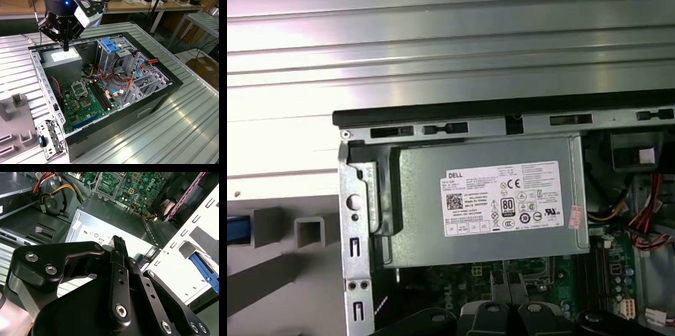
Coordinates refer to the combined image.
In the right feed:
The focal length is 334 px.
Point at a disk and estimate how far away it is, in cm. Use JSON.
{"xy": [232, 229], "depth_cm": 30.4}
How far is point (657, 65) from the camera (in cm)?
38.5
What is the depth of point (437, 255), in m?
0.213
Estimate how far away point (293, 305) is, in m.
0.358
